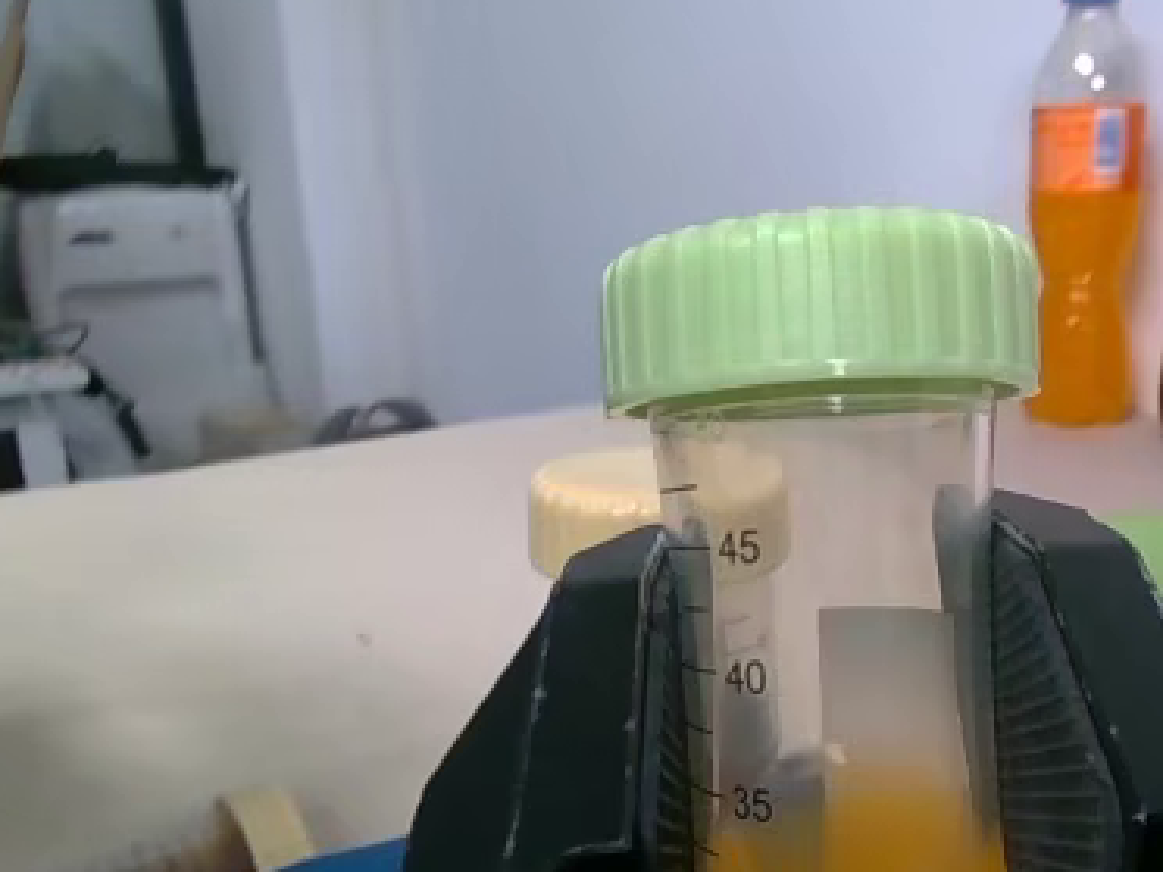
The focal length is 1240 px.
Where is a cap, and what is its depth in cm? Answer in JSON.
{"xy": [873, 292], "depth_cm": 8.6}
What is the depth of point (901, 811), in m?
0.09
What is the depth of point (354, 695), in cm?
37.8
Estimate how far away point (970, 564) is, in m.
0.10
